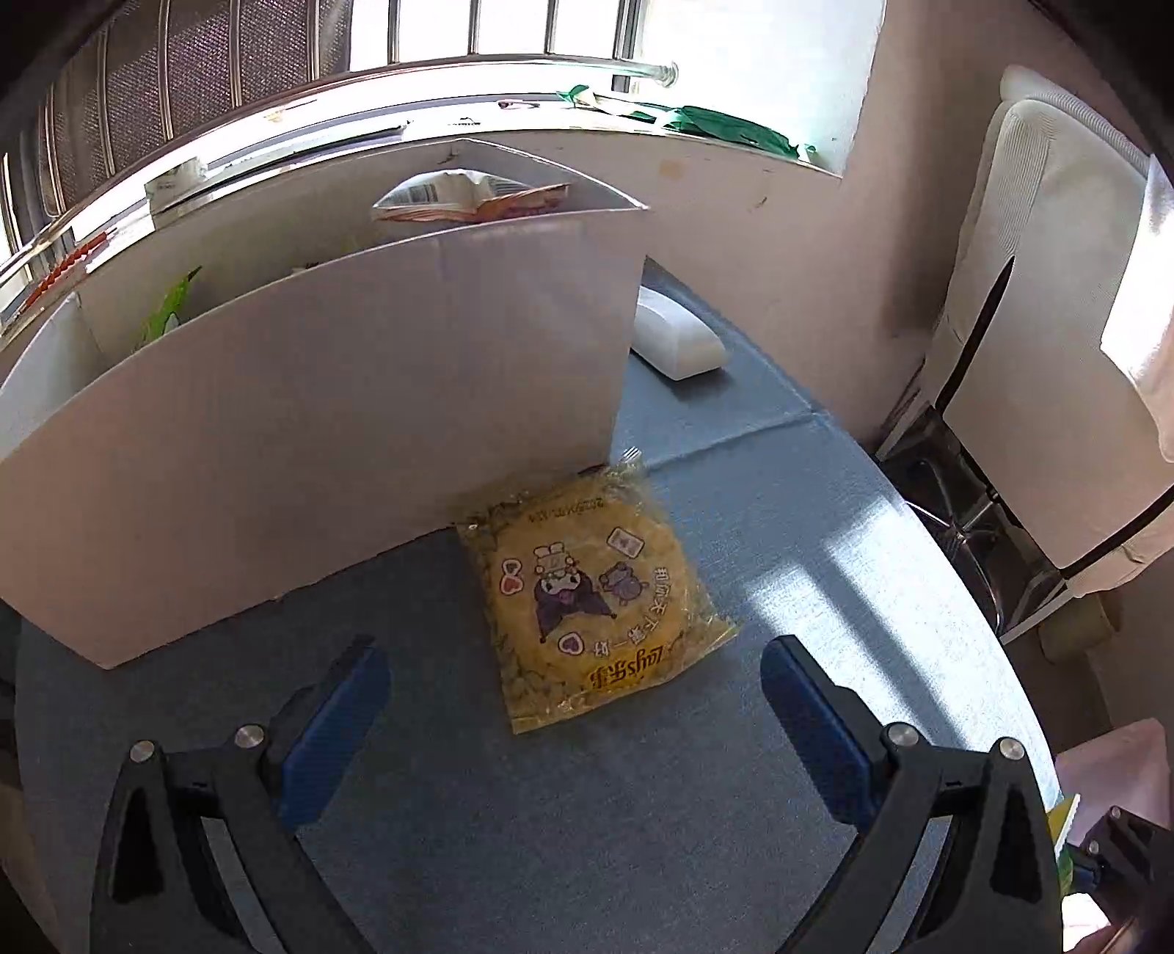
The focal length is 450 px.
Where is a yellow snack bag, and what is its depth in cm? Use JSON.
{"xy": [601, 607], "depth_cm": 15.0}
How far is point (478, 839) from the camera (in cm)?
11.5
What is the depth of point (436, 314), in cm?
10.7
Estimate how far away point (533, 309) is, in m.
0.122
